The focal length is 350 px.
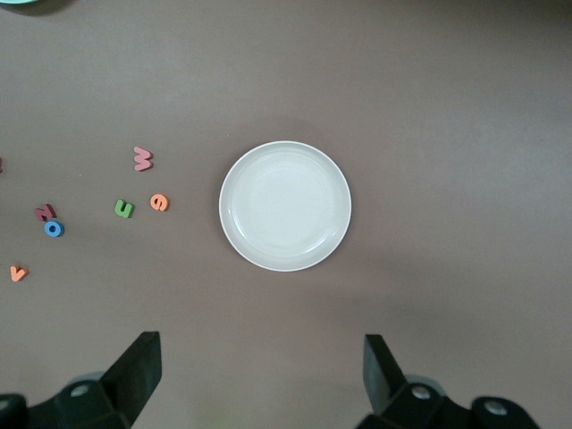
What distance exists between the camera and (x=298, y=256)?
21.59 inches

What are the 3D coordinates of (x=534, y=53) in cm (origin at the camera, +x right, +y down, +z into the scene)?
(36.2, -23.9, 50.2)

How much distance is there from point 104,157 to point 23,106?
0.452 ft

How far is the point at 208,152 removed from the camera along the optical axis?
0.53 metres

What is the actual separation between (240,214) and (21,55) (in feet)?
1.30

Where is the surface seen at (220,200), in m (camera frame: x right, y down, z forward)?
(-0.101, -0.023, 0.514)

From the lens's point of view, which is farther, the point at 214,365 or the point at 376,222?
the point at 214,365

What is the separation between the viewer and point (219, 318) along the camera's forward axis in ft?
1.90

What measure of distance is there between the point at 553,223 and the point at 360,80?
0.39 meters

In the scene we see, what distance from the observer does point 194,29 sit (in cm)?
49.7

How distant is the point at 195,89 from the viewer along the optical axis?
51.2cm

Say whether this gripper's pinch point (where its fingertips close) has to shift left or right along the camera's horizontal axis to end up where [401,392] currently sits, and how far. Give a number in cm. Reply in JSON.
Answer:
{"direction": "right", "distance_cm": 4.6}

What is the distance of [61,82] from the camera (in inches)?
20.08

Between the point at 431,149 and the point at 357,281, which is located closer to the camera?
the point at 431,149

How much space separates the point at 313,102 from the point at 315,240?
211mm

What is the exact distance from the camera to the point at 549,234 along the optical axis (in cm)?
55.2

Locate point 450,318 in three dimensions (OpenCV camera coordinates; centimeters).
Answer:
(27.3, 17.3, 57.8)

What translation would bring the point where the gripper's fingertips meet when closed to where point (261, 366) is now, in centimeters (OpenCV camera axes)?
(-3.6, 20.1, 43.2)

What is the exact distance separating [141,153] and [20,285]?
31.0cm

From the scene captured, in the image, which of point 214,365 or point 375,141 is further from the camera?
point 214,365

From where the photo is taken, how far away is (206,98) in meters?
0.51

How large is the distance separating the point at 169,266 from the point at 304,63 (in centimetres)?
38.1

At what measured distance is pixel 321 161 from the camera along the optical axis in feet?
1.69

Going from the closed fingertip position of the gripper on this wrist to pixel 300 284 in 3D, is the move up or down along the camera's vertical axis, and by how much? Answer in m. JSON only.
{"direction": "down", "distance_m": 0.053}

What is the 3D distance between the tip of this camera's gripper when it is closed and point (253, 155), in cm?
37.9
